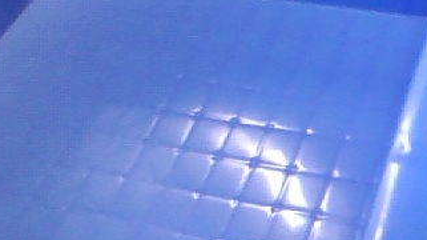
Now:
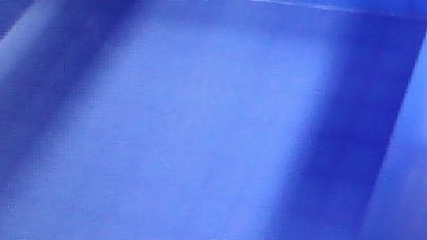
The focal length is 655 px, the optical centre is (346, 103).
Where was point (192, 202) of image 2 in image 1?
[193, 206]
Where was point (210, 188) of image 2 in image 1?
[211, 192]
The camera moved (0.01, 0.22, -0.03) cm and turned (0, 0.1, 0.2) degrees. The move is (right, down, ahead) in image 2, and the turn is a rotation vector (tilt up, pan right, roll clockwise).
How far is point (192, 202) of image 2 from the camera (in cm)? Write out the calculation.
Same point in image 1: (193, 206)
Lens distortion: small
With the camera's turn undone = (193, 206) rotated by (0, -0.1, -0.2) degrees = (192, 207)
Disparity in y = 207 - 202 = 5 px, too small to triangulate
Estimated depth ≈ 30.5 cm
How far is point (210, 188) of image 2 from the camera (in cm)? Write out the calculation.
Same point in image 1: (211, 192)
Lens distortion: small
With the camera's turn undone = (211, 192) rotated by (0, -0.1, -0.2) degrees = (210, 193)
Disparity in y = 193 - 188 = 5 px, too small to triangulate
Estimated depth ≈ 30.8 cm
